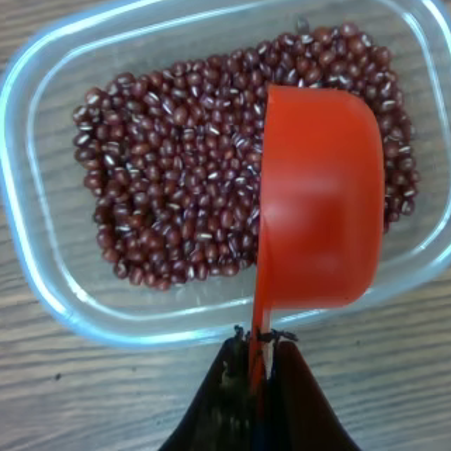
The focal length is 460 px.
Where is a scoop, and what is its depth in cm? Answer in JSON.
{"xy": [323, 165], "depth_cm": 10.1}
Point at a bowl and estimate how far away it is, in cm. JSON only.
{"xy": [214, 10], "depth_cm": 15.4}
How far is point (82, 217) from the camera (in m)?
0.22
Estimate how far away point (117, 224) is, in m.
0.19
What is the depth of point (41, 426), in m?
0.23
